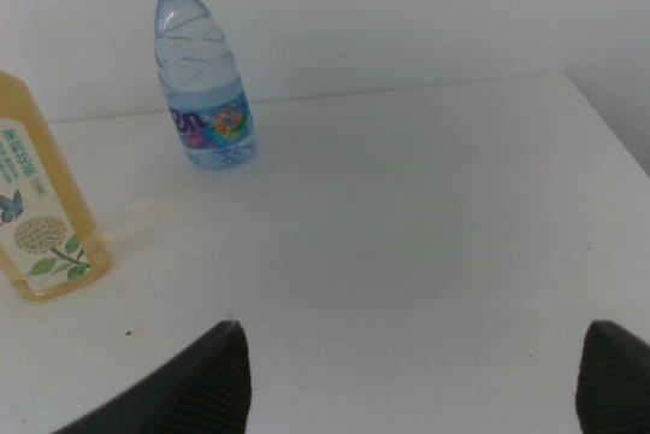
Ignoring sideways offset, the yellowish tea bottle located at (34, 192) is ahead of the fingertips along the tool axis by 21.6 cm.
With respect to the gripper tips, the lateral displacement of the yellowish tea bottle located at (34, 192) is 22.1 cm left.
